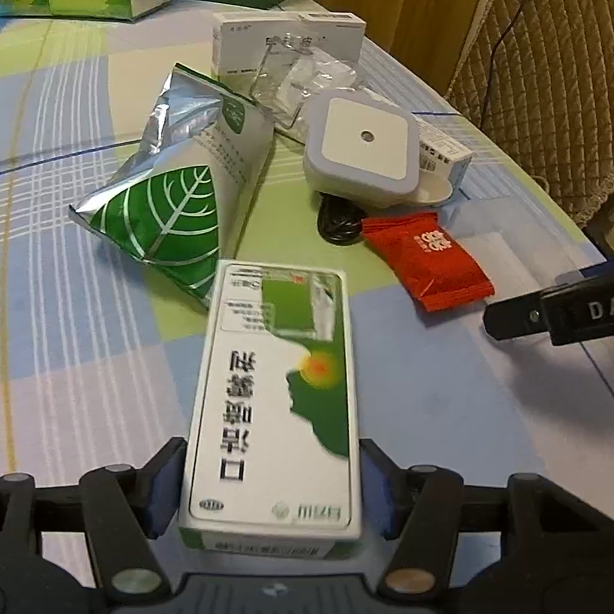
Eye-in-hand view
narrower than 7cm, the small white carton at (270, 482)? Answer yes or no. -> Yes
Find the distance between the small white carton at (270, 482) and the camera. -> 13.4cm
